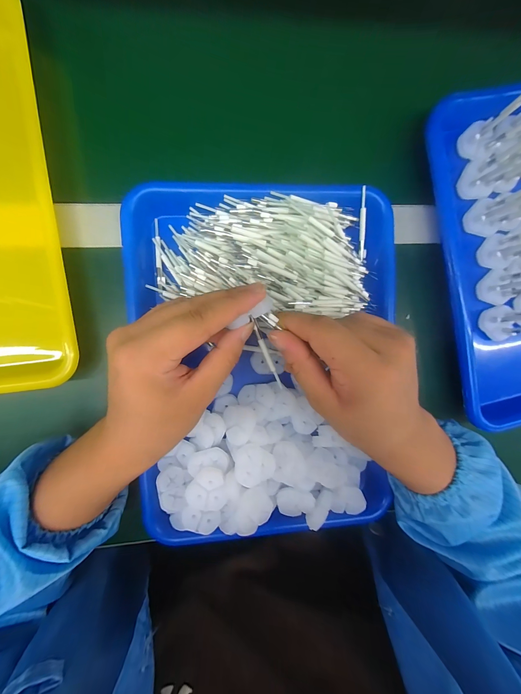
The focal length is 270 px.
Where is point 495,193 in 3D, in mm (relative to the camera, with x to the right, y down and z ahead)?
(247, -162, 285)

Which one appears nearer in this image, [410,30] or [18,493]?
[18,493]

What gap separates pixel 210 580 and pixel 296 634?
0.094 m

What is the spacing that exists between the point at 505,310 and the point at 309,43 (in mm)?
731

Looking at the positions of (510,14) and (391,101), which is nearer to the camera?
(510,14)

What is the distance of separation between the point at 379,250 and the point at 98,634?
1.314 feet

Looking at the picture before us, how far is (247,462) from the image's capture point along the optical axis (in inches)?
9.54

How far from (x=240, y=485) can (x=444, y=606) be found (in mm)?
201

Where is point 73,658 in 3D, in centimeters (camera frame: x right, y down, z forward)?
(-13.0, 21.6, 18.8)

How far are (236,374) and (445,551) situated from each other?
0.799ft

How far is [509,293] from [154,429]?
0.363 metres

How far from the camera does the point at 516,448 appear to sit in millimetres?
428

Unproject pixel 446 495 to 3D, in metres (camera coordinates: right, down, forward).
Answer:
(0.148, 0.118, 0.216)

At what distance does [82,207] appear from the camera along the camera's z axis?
0.849 feet

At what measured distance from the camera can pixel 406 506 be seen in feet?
0.789

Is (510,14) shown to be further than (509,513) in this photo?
Yes

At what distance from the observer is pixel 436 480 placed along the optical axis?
214 mm

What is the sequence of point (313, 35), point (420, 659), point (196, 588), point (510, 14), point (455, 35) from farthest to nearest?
point (313, 35), point (455, 35), point (510, 14), point (196, 588), point (420, 659)

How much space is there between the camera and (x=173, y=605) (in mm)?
242

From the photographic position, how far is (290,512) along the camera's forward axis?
0.264m

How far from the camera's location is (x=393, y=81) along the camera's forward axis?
1.950 ft

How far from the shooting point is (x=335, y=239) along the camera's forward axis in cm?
24.8

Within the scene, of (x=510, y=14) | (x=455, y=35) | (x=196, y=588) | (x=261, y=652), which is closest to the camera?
(x=261, y=652)
